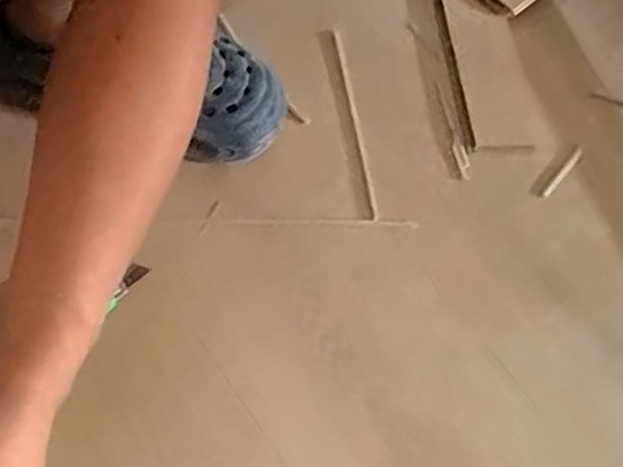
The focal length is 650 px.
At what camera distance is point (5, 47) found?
24.25 inches

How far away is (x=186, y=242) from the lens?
0.565m

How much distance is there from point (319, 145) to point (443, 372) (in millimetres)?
246

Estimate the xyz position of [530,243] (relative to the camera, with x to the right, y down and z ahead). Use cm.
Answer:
(20.0, 1.2, 63.6)

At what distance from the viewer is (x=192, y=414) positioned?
508 mm

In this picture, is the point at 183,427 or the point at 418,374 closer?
the point at 183,427

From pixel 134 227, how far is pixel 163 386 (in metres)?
0.198

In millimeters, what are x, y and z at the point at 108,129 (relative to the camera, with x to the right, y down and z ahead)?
(-107, -54, 338)

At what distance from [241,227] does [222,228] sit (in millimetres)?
18

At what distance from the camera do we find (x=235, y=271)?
22.47 inches

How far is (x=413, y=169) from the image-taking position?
64.2 cm

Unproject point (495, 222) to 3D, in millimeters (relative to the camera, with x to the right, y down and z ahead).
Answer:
(171, -8, 646)

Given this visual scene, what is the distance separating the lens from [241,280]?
1.865 ft

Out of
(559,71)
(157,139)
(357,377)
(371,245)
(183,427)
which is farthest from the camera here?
(559,71)

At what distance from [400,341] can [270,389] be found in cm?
12.5

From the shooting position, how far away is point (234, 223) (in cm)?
58.7

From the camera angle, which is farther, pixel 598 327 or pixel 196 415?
pixel 598 327

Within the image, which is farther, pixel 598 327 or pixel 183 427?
pixel 598 327

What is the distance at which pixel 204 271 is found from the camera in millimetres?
560

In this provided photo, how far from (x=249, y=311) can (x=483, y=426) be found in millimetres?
216

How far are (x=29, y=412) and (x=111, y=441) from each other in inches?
6.75

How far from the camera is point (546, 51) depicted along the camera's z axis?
2.495ft

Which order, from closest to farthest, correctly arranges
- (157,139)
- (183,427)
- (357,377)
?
(157,139) → (183,427) → (357,377)
